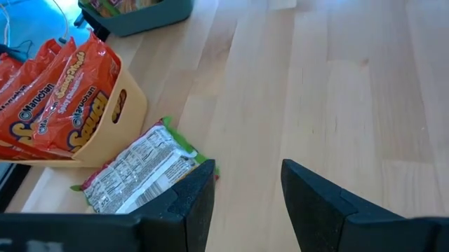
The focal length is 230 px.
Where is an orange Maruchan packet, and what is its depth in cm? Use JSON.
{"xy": [69, 120], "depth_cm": 22.0}
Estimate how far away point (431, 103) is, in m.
0.232
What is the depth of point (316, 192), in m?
0.072
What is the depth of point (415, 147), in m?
0.217
